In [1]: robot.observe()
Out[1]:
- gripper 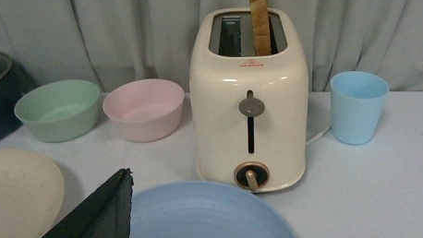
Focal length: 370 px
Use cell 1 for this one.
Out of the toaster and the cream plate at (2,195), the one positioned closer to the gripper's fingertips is the toaster.
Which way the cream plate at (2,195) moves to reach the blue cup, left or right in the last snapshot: right.
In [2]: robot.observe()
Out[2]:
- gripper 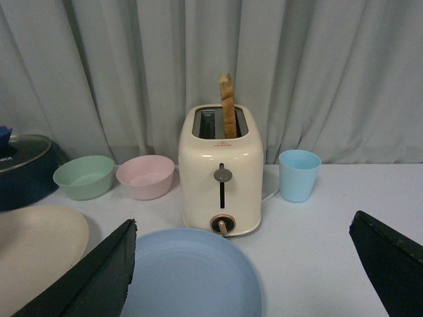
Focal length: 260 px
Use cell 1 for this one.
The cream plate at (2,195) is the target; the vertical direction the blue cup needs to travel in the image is down.
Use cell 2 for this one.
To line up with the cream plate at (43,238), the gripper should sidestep left.
